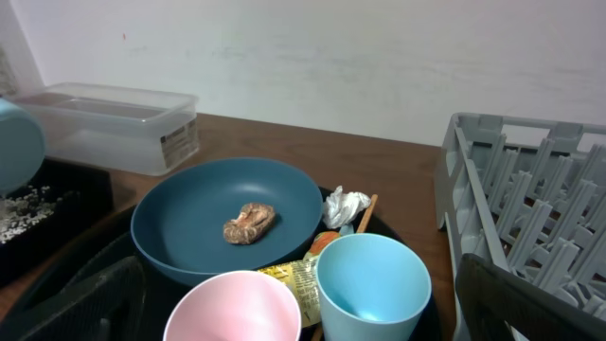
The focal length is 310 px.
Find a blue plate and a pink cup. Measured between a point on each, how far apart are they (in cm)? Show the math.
Blue plate: at (184, 211), depth ≈ 37.9 cm
Pink cup: at (240, 307), depth ≈ 21.2 cm
Gap across the image ≈ 11.1 cm
Depth gap = 37.9 - 21.2 = 16.7 cm
Distance = √(gap across the image² + depth gap²) = √(11.1² + 16.7²) = 20.1 cm
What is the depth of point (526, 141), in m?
0.53
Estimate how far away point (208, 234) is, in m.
0.36
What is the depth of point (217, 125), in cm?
67.1
